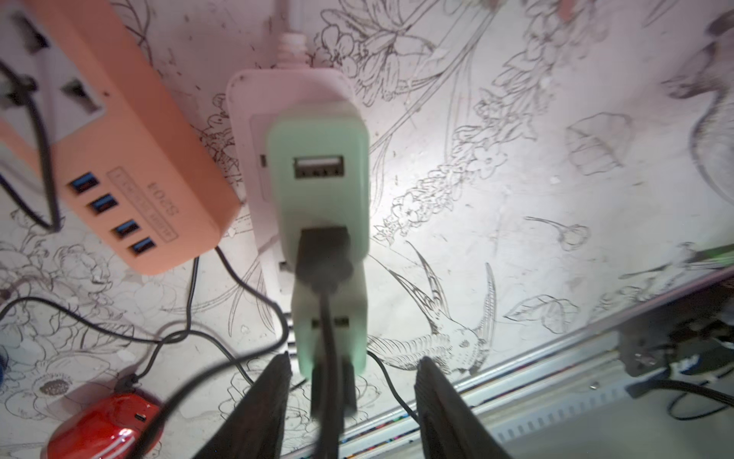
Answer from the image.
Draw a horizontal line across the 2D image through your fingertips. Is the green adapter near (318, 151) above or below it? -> Above
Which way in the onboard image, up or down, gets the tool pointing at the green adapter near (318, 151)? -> Up
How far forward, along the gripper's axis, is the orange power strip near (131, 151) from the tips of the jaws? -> Roughly 1.5 in
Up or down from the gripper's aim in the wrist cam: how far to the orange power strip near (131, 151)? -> 2.6 in up
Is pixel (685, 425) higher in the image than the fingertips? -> No
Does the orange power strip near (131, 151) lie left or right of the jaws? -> Left
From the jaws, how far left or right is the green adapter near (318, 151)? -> 0.3 in left
